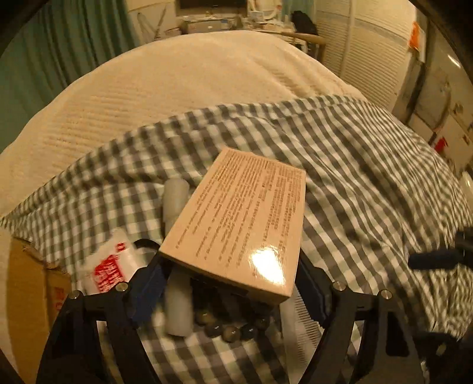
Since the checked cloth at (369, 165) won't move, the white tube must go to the right in the image to meet it.
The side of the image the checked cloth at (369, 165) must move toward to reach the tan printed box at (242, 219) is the left.
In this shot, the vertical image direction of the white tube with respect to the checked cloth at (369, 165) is down.
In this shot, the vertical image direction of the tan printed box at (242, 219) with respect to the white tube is up.
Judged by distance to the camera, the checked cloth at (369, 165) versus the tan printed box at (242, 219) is farther.
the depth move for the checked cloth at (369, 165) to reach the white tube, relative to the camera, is closer
